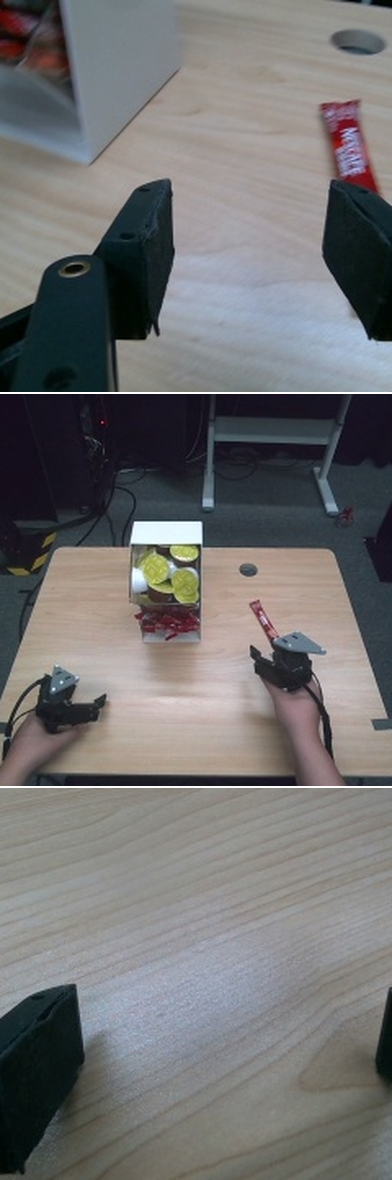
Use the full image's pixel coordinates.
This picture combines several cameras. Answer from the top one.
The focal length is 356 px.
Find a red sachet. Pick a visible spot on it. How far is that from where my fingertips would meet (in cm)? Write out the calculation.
Where the fingertips would meet: at (248, 216), depth: about 11.2 cm
Red sachet: at (350, 148), depth: about 21.6 cm
Forward = object depth - fingertip depth = 21.6 - 11.2 = 10.4 cm
Right of the fingertips: about 7.1 cm
Down from the fingertips: about -3.6 cm
Distance = sqrt(forward^2 + right^2 + down^2) = sqrt(10.4^2 + 7.1^2 + (-3.6)^2) = 13.1 cm
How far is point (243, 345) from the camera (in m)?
0.155
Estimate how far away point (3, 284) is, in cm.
17.6
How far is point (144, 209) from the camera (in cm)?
8.6
